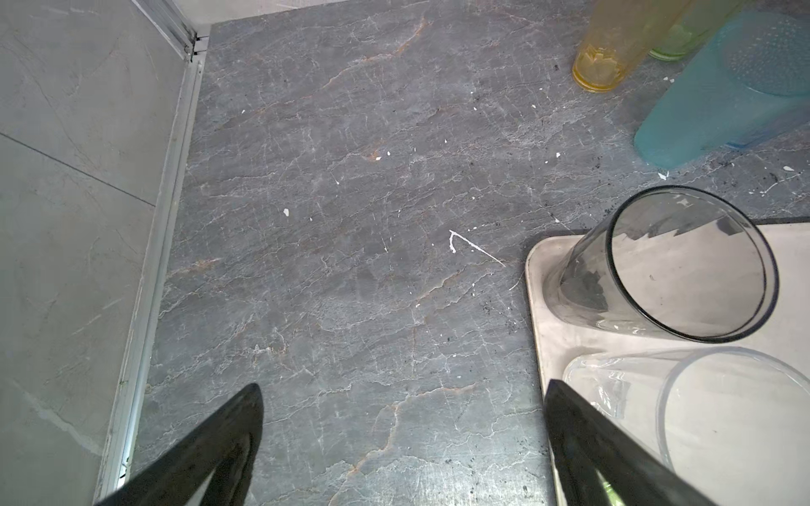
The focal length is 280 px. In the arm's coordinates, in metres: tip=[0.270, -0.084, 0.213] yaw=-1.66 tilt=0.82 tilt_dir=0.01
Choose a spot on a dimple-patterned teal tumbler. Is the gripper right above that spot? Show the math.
Dimple-patterned teal tumbler: pixel (704, 97)
Spot straight below the gripper: (424, 367)
Gap right in the picture ~ 0.250 m
Gap up in the picture ~ 0.201 m
Picture right, in the arm's axes = (cos(yaw), sin(yaw)) = (cos(-1.66), sin(-1.66)) = (-0.089, -0.996)
Picture up, in the arm's axes = (-sin(yaw), cos(yaw)) = (0.996, -0.089)
Move = gap right * picture right + gap up * picture up = 0.250 * (-0.089, -0.996) + 0.201 * (0.996, -0.089) = (0.178, -0.267) m
Goal = tip + move = (0.270, -0.084) + (0.178, -0.267) = (0.448, -0.351) m
Distance to move = sqrt(0.178**2 + (-0.267)**2) = 0.321 m
Lined up (within 0.02 m)? 0.321 >= 0.02, so no
